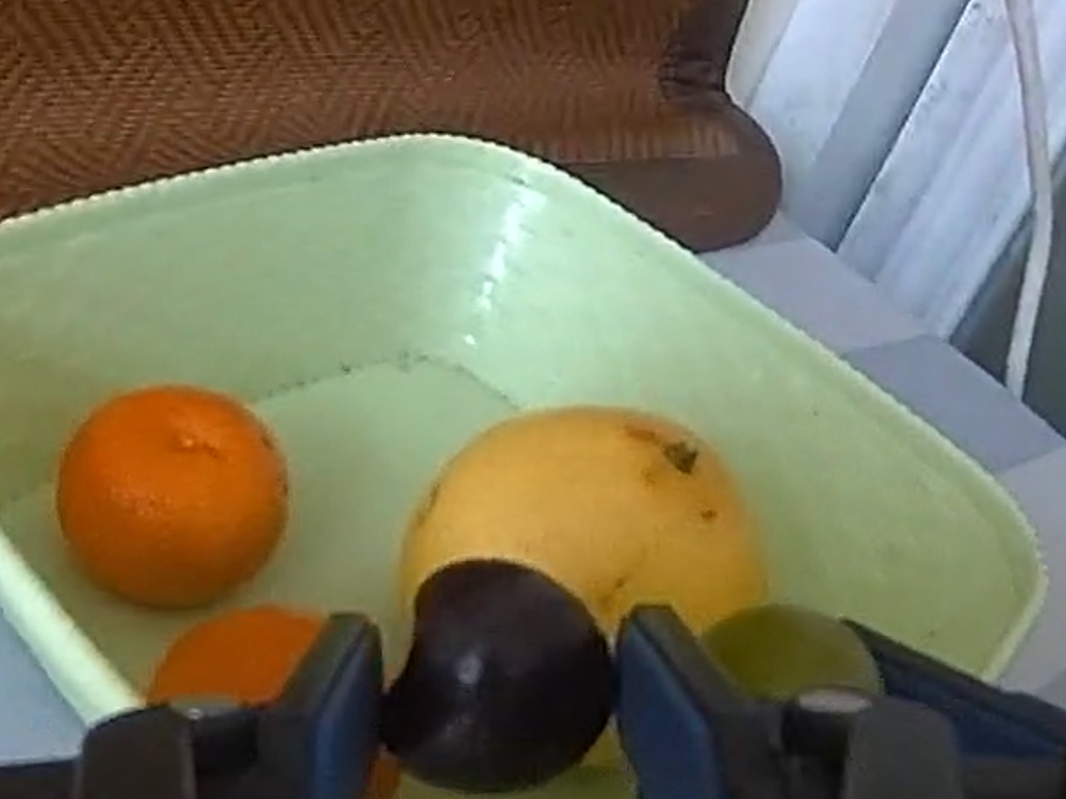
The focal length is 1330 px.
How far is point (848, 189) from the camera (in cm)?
55.4
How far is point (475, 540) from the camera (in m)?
0.213
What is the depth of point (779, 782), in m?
0.106
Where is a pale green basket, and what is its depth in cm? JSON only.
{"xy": [393, 297], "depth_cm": 30.7}
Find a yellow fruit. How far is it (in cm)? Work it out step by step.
Location: (620, 506)
Endpoints: (429, 495), (761, 546)
Span in the image = √((761 - 429)² + (546 - 495)²) = 336 px
Actual span ≈ 5.6 cm
Depth = focal length × actual span / span in the image = 1330 × 5.6 / 336 = 22.2 cm
